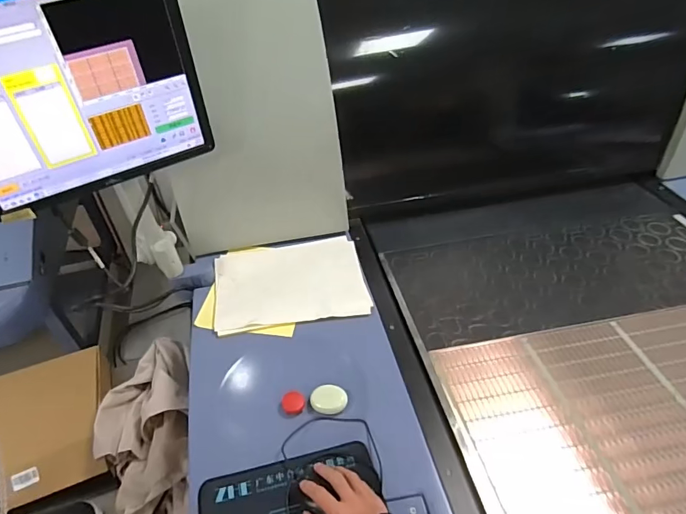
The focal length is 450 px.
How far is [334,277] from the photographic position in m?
0.954

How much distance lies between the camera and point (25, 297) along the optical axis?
1.180 meters

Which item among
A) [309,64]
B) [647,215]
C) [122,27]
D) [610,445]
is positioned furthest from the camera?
[647,215]

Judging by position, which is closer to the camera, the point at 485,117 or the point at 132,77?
the point at 132,77

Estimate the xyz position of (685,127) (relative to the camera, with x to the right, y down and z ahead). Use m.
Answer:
(0.787, -0.300, 1.118)

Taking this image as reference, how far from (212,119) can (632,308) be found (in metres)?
0.880

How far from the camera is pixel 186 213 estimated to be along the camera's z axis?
95.6cm

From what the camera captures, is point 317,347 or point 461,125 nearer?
point 317,347

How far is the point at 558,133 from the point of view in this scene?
1414 mm

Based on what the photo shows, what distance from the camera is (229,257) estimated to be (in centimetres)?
100.8

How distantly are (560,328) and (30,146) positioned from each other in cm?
93.7

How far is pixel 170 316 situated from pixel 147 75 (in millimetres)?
940

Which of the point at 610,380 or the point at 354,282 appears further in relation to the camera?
the point at 354,282

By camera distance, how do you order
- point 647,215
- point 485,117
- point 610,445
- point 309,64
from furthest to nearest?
point 485,117 > point 647,215 > point 309,64 > point 610,445

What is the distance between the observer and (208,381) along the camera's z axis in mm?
766

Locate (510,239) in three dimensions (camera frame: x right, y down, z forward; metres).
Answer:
(0.363, -0.038, 1.017)

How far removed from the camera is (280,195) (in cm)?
100.2

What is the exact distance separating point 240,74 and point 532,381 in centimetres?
78.2

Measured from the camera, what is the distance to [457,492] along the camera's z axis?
634 millimetres

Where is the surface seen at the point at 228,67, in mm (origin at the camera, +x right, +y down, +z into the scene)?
(-228, -373, 871)

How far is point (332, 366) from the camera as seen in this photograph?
80.7 cm

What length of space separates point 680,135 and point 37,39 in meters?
1.323

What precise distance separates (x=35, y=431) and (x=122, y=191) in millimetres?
578
